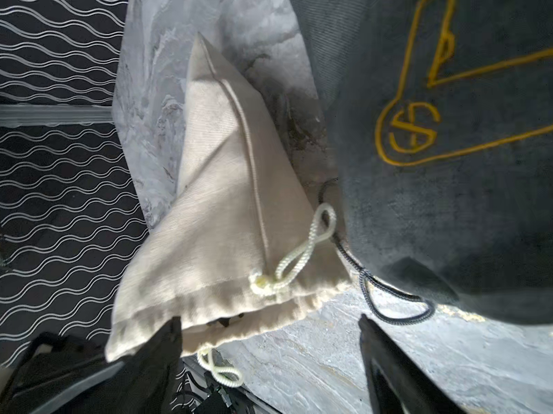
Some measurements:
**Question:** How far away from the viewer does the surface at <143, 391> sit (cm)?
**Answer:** Estimated at 6.8 cm.

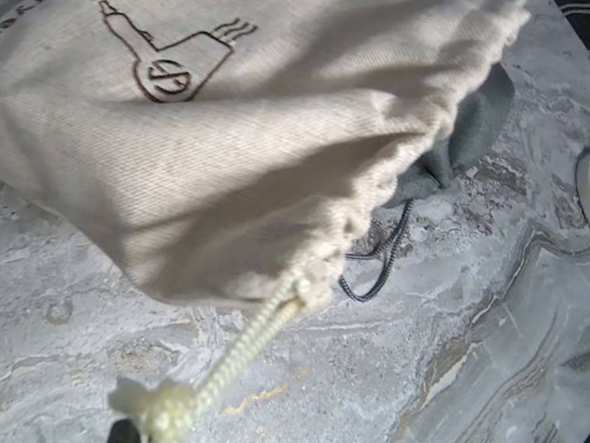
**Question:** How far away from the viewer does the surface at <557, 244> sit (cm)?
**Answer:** Estimated at 47.7 cm.

